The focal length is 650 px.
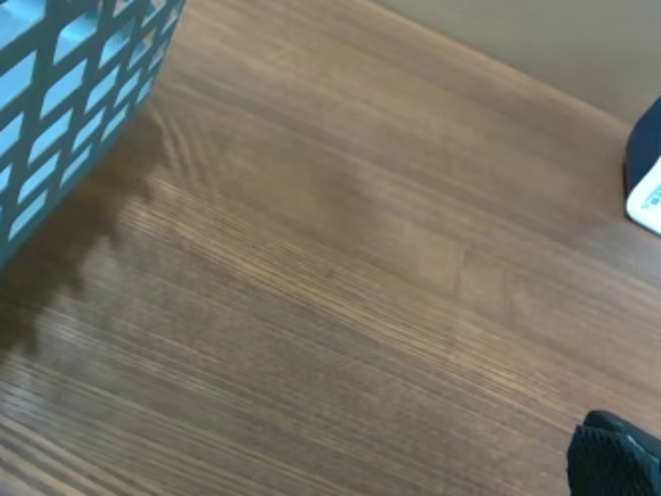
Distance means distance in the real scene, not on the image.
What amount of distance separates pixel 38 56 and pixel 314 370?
0.20m

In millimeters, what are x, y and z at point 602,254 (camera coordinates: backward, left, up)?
(-482, -191, -4)

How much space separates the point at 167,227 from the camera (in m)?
0.34

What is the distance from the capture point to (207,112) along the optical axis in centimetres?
41.5

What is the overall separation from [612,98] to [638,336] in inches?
11.49

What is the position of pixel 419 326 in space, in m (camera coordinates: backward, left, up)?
(-0.367, -0.048, -0.043)

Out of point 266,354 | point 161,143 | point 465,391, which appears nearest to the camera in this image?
point 266,354

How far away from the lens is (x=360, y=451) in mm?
302

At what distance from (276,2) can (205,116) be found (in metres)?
0.18

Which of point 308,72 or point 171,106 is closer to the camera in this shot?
point 171,106

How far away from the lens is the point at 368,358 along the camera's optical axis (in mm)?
338

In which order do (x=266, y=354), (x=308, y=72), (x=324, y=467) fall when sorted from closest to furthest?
(x=324, y=467)
(x=266, y=354)
(x=308, y=72)

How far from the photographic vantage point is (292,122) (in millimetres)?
444

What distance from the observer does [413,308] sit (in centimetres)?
37.4

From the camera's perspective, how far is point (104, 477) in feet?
0.81

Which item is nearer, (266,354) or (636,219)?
(266,354)

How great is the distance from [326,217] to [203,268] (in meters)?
0.09

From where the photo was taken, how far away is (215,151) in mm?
393

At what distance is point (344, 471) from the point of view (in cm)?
29.3

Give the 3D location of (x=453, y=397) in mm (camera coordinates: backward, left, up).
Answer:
(-344, -62, -77)

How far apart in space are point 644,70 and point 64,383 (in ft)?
1.88

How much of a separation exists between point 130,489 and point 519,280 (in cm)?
27.5

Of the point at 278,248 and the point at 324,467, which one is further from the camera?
the point at 278,248
